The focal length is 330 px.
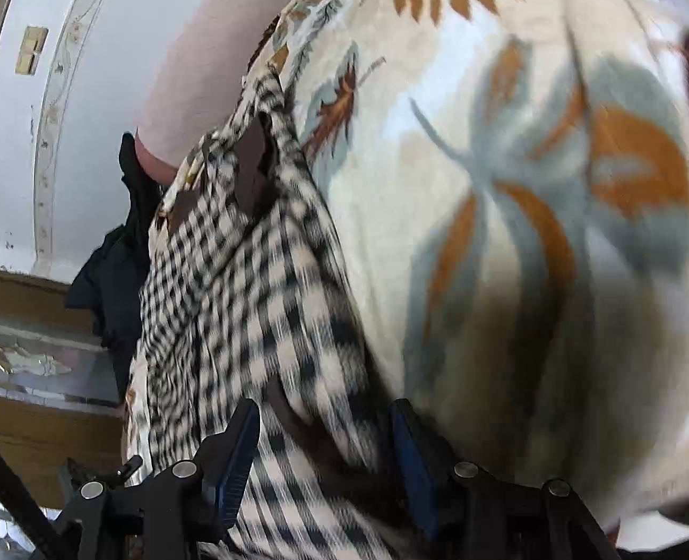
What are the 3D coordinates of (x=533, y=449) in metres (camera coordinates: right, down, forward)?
(0.054, 0.045, 0.071)

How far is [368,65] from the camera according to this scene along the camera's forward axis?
0.613 feet

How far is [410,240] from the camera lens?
0.121 m

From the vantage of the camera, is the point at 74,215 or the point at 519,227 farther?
the point at 74,215

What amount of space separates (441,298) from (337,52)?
9.96 inches

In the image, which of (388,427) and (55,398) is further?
(55,398)

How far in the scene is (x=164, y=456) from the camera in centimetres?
32.2

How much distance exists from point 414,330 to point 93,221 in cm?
143.4

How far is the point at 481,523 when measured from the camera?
51 mm

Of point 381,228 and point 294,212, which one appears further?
point 294,212

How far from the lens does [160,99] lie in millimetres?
590

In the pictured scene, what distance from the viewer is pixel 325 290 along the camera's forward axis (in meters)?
0.147

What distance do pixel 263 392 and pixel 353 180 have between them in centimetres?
12.1

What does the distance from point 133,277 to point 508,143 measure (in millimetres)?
822

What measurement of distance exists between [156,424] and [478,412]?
44.9cm

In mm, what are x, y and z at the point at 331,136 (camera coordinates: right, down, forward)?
(-7, -96, 201)

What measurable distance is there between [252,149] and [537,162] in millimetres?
227

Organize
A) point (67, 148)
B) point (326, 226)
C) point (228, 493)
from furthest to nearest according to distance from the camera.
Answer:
point (67, 148) → point (326, 226) → point (228, 493)

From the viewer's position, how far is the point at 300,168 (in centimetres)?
21.9

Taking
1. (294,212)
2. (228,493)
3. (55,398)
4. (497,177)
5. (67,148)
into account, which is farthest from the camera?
(55,398)

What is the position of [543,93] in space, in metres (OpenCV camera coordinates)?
(0.072, -0.070, 0.088)

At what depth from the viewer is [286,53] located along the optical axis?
37.6 centimetres

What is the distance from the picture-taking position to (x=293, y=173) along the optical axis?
0.711ft
